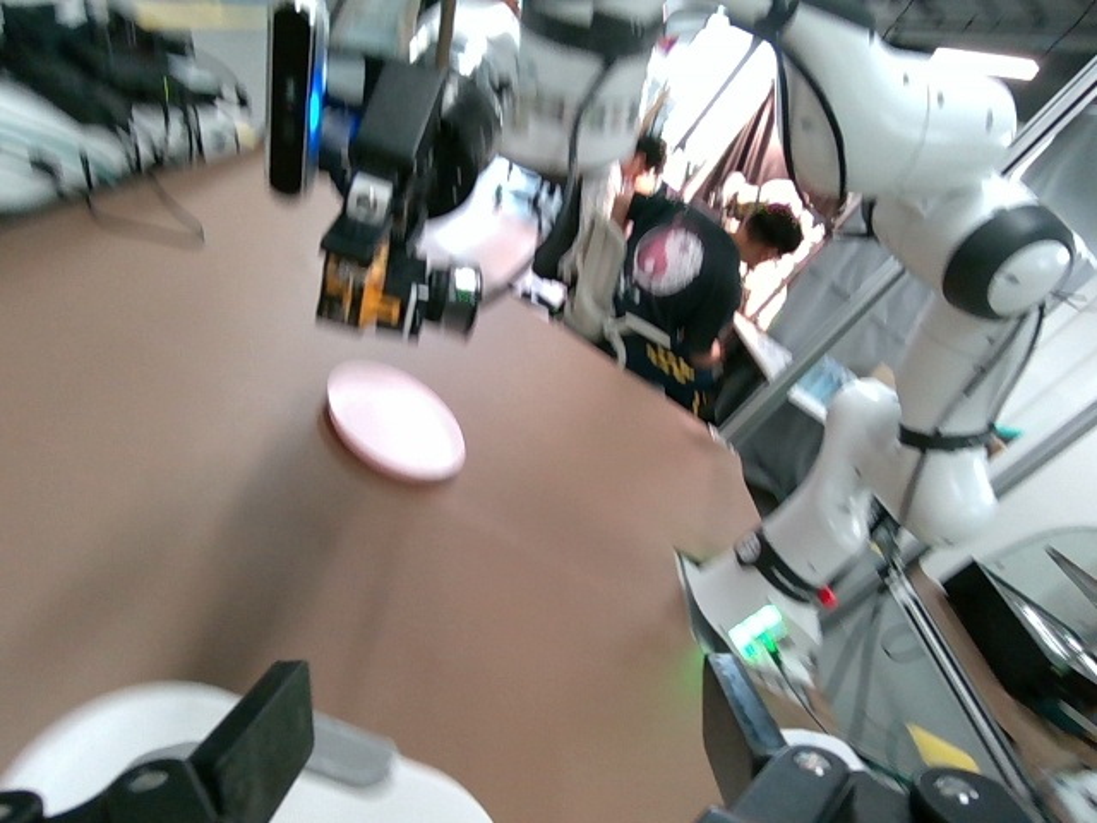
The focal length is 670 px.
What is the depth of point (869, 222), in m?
0.640
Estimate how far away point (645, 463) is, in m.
1.281
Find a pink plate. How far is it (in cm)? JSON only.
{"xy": [389, 419], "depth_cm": 84.7}
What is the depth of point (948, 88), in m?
0.502
